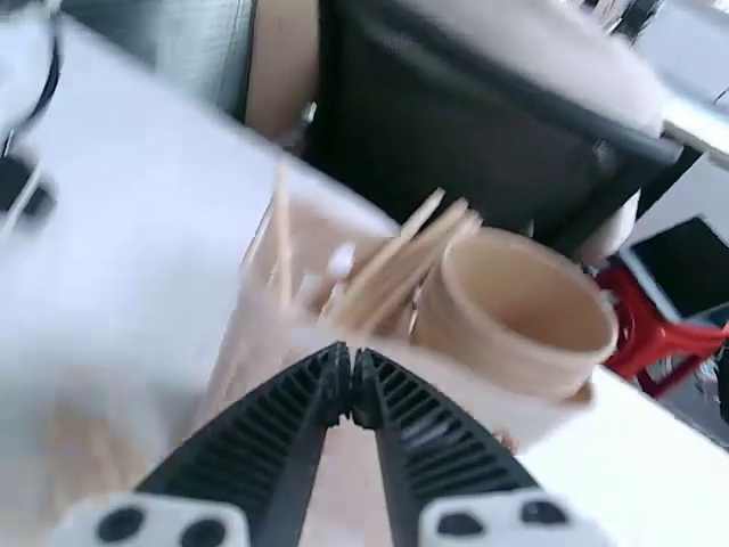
1. Point (x=116, y=323) — depth? I need it in centimeters.
~36.3 cm
2. If I drew a straight line from point (x=211, y=431) to point (x=37, y=466), how long would it be? I need it in centimeters.
~24.9 cm
3. Point (x=116, y=323) is how far from point (x=424, y=471)? I need it in centimeters.
~32.9 cm
4. How far is point (x=150, y=148) located from point (x=111, y=196)? I need it in centimeters.
~8.3 cm
5. Would you say point (x=424, y=471) sits under 4.4 cm away from the camera?
No
6. I need to know which is nearer the camera, point (x=211, y=431) or point (x=666, y=476).
Point (x=211, y=431)
7. Depth estimate for point (x=37, y=466), please. I need it in centimeters.
~28.1 cm
